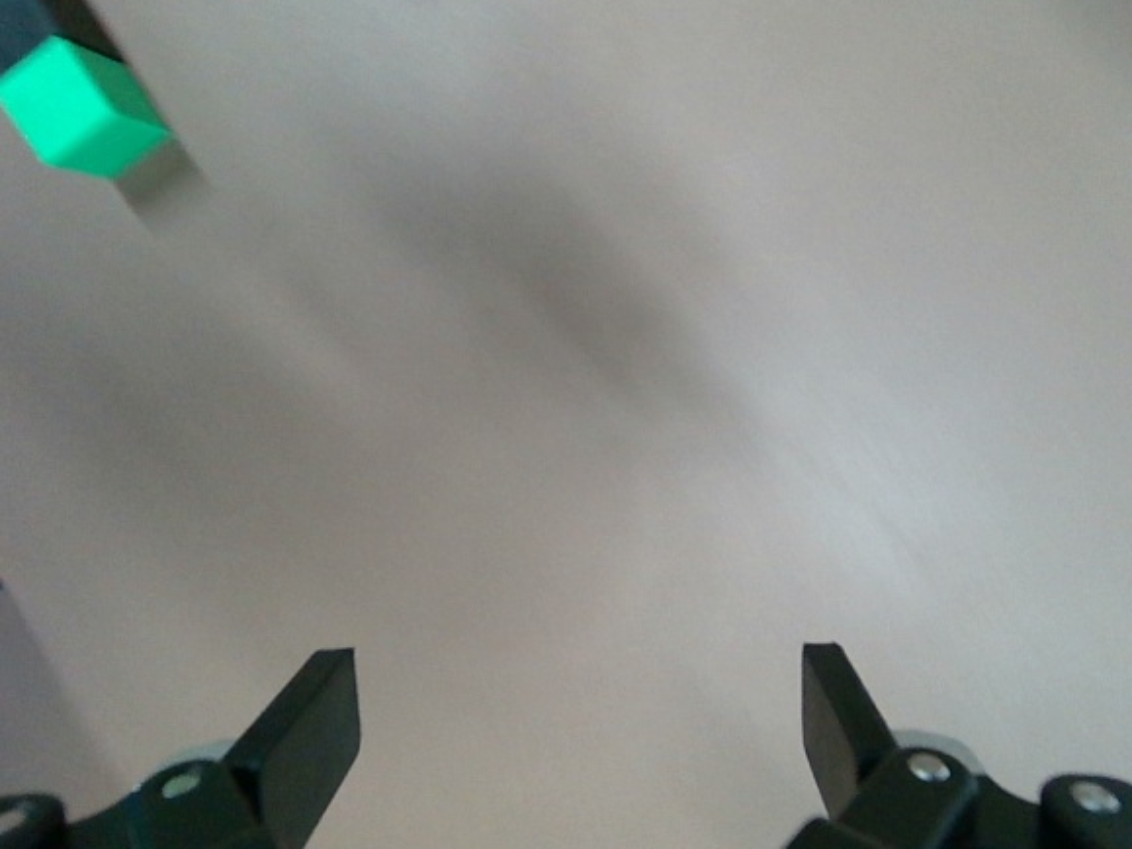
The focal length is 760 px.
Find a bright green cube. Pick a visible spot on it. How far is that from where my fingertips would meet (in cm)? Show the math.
Where the fingertips would meet: at (580, 658), depth ≈ 16.4 cm
Bright green cube: at (81, 106), depth ≈ 28.9 cm
Forward = object depth - fingertip depth = 28.9 - 16.4 = 12.5 cm
Right of the fingertips ≈ -20.1 cm
Down from the fingertips ≈ -16.6 cm
Total distance = √(forward² + right² + down²) = √(12.5² + (-20.1)² + (-16.6)²) = 28.9 cm
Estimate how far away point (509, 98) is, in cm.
31.0
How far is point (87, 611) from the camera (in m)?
0.352
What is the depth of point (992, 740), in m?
0.324
